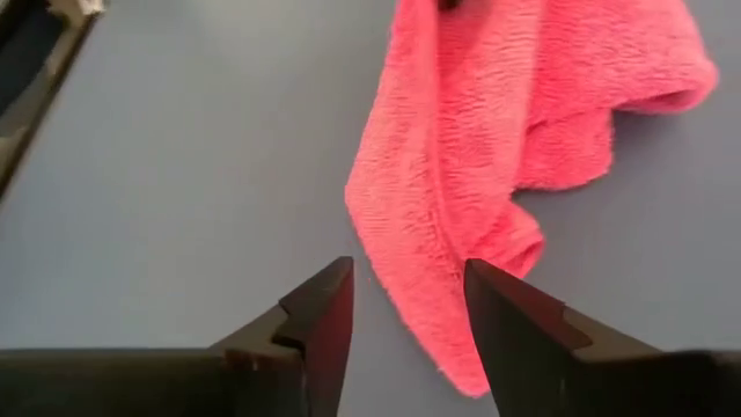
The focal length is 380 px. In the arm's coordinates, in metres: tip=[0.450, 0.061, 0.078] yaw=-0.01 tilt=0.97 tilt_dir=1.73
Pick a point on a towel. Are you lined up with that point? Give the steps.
Towel: pixel (511, 74)
Going straight down, the gripper lands at: (431, 332)
Error right in the picture ≈ 0.048 m
Error up in the picture ≈ 0.090 m
Picture right, in the arm's axes = (cos(yaw), sin(yaw)) = (cos(-0.01), sin(-0.01)) = (1.000, -0.010)
Picture up, in the arm's axes = (-sin(yaw), cos(yaw)) = (0.010, 1.000)
Move = error right × picture right + error up × picture up = 0.048 × (1.000, -0.010) + 0.090 × (0.010, 1.000) = (0.049, 0.090) m
Target = tip + move = (0.450, 0.061) + (0.049, 0.090) = (0.499, 0.151) m
Length of the move = √(0.049² + 0.090²) = 0.102 m
Lined up (within 0.02 m)? 0.102 ≥ 0.02, so no
